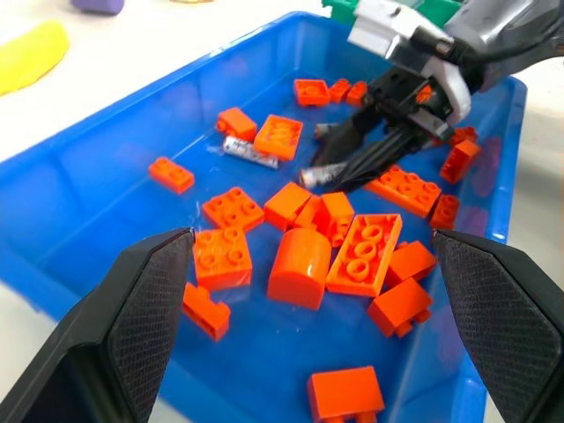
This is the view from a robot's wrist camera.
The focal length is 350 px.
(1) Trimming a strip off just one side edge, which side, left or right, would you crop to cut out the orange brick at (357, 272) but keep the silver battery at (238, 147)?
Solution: right
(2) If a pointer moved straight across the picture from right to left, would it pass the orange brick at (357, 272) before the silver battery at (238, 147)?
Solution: yes
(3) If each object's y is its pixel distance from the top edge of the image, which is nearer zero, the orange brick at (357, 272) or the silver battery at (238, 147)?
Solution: the silver battery
